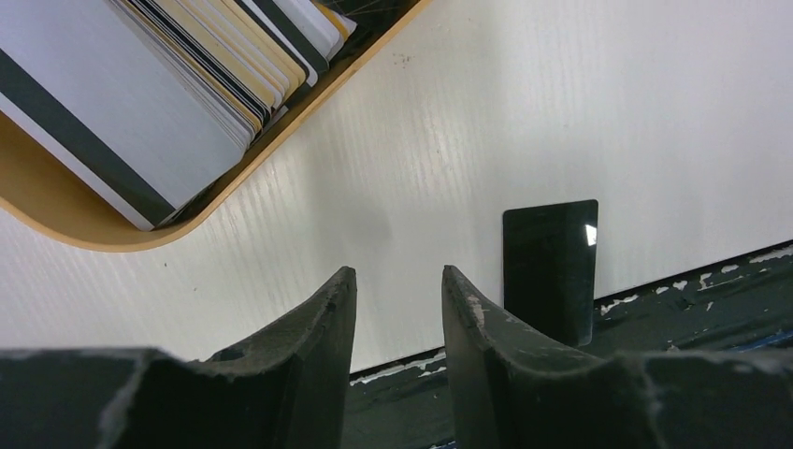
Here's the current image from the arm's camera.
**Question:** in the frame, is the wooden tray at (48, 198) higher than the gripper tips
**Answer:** Yes.

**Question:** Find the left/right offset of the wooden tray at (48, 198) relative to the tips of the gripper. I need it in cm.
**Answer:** Left: 11.5 cm.

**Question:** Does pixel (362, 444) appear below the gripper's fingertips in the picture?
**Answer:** Yes.

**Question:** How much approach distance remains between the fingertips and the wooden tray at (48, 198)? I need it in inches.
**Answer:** 0.4 in.

